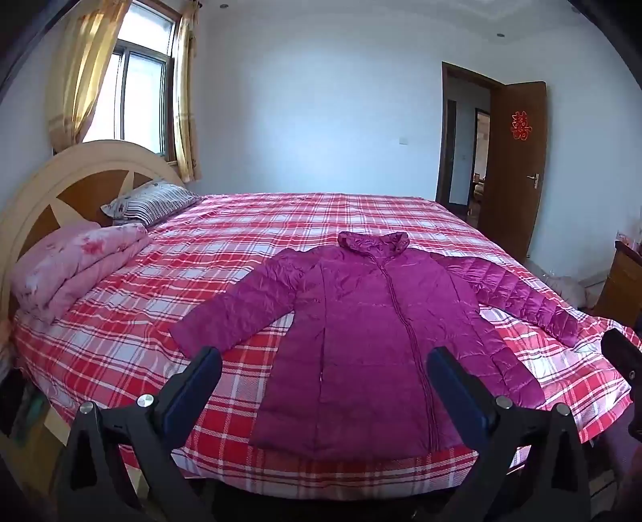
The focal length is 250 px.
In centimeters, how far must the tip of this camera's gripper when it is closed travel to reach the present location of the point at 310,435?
21.3

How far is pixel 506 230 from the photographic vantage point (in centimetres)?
218.9

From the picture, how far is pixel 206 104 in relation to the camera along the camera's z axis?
6.274 feet

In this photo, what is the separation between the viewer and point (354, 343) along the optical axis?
0.388 metres

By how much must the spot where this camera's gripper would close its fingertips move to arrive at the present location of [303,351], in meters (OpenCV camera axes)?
(-0.032, 0.083, 0.248)

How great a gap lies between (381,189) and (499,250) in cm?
181.0

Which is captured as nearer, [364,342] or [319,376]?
[319,376]

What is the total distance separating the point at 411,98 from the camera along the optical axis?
1937mm

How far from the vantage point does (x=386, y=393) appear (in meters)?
0.312

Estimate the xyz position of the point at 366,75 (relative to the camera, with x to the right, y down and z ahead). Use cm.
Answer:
(43.0, -200.6, 183.8)

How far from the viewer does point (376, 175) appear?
7.729 ft

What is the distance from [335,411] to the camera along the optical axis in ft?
0.964

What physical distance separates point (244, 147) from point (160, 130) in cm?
93.4

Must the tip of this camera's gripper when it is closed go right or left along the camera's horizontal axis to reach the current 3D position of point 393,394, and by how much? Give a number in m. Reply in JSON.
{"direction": "right", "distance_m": 0.097}

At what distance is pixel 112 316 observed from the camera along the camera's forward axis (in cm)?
41.7

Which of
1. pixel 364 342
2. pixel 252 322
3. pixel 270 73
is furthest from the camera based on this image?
pixel 270 73

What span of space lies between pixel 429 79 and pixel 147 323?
2.959 m

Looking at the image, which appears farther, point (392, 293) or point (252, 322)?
point (392, 293)

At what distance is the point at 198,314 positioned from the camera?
1.409ft

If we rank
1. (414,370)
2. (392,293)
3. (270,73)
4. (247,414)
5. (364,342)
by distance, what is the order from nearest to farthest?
(247,414) → (414,370) → (364,342) → (392,293) → (270,73)

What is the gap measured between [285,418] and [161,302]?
411 mm

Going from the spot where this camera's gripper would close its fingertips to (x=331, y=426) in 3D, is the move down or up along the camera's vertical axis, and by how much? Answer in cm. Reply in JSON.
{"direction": "down", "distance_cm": 15.7}

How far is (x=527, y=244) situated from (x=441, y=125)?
1.521 m

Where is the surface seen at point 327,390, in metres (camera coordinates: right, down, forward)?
(0.005, 0.160, 0.322)

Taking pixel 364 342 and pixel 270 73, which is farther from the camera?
pixel 270 73

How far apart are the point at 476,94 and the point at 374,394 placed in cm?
513.3

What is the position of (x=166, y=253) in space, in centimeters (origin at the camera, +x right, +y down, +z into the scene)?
(-55.2, -8.3, 74.0)
